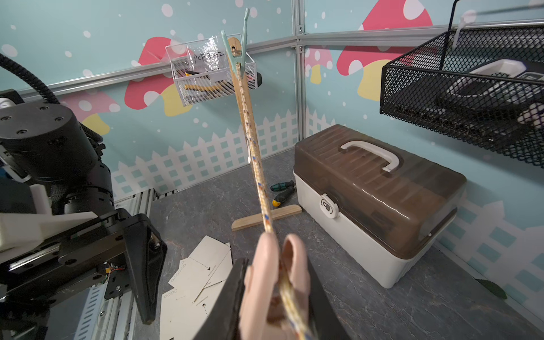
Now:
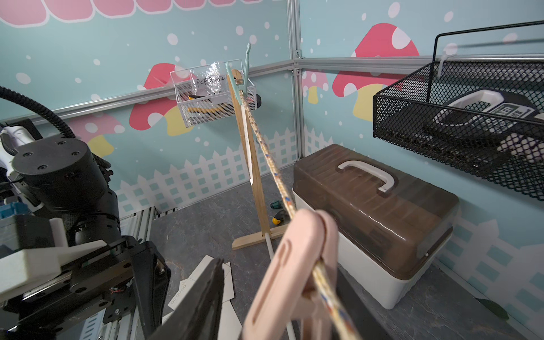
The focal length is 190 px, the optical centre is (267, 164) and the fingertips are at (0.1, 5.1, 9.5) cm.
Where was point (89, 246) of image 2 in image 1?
[77, 217]
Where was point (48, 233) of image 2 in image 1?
[28, 199]
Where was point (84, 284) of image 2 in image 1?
[73, 256]
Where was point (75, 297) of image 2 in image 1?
[66, 270]
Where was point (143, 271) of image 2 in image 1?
[136, 243]
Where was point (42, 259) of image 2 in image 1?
[21, 225]
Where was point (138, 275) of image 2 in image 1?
[130, 248]
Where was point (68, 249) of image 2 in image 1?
[53, 217]
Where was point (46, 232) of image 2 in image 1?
[26, 197]
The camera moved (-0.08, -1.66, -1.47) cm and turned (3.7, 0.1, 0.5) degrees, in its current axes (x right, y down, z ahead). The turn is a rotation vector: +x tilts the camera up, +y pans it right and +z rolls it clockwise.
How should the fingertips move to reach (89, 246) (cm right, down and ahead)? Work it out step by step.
Same point in image 1: (77, 217)
Lens distortion: small
With the camera's turn undone = (77, 217) rotated by (-3.7, -0.1, -0.5) degrees = (73, 232)
Parallax in x = 73 − 89 = -16 px
Pixels from centre = 73 − 267 = -194 px
Depth = (focal length × move right − pixels from centre × move ahead) ÷ parallax = (190 × (-0.08) − (-194) × (-1.47)) ÷ (-16) = (-15.2 − 285.18) ÷ (-16) = -300.38 ÷ (-16) = 18.8 cm
Right of the camera ≈ -17.6 cm
Down from the camera ≈ 7.6 cm
Offset = (right, down, depth) − fingertips = (-17.6, 7.6, 18.8) − (0.1, 5.1, 9.5) = (-17.7, 2.5, 9.3) cm
Between the fingers? no
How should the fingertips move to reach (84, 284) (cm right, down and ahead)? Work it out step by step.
Same point in image 1: (73, 256)
Lens distortion: small
With the camera's turn undone = (73, 256) rotated by (-3.7, -0.1, -0.5) degrees = (66, 274)
Parallax in x = 66 − 84 = -18 px
Pixels from centre = 66 − 267 = -201 px
Depth = (focal length × move right − pixels from centre × move ahead) ÷ parallax = (190 × (-0.08) − (-201) × (-1.47)) ÷ (-18) = (-15.2 − 295.47) ÷ (-18) = -310.67 ÷ (-18) = 17.3 cm
Right of the camera ≈ -16.7 cm
Down from the camera ≈ 10.2 cm
Offset = (right, down, depth) − fingertips = (-16.7, 10.2, 17.3) − (0.1, 5.1, 9.5) = (-16.8, 5.1, 7.8) cm
Between the fingers? no
